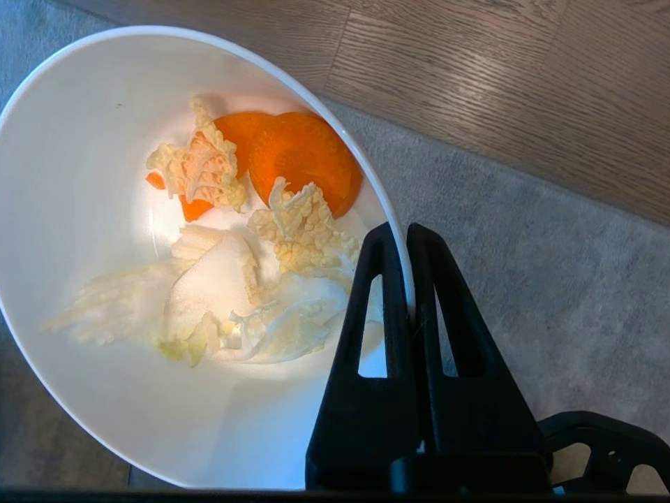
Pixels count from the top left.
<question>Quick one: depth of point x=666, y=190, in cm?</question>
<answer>Depth: 64.5 centimetres.</answer>
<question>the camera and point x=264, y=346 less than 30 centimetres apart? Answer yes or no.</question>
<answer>yes</answer>
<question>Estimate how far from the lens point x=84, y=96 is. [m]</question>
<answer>0.121 metres, roughly.</answer>
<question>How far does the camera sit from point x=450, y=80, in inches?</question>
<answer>About 27.0 inches from the camera.</answer>
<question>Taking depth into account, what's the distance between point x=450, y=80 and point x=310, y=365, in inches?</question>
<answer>About 25.1 inches apart.</answer>
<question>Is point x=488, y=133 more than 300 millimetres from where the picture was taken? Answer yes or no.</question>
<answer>yes</answer>
